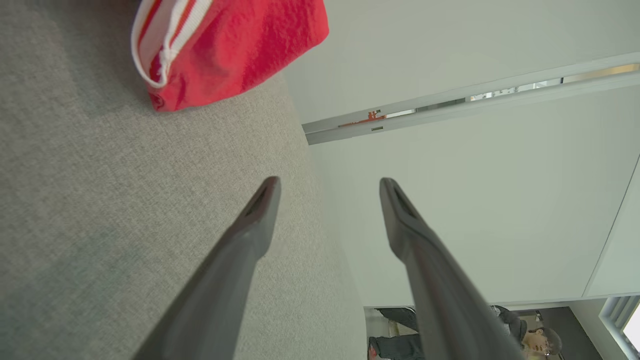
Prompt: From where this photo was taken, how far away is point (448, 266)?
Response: That's 6.6 centimeters.

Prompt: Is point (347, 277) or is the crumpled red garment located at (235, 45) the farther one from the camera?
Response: Point (347, 277) is the farther one.

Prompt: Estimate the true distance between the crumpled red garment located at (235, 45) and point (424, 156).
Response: Around 71.3 centimeters, point to point.

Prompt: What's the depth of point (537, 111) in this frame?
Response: Maybe 63.6 centimeters.

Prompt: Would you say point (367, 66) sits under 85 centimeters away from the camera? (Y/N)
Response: Y.

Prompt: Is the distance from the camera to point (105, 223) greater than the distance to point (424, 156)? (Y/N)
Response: N.

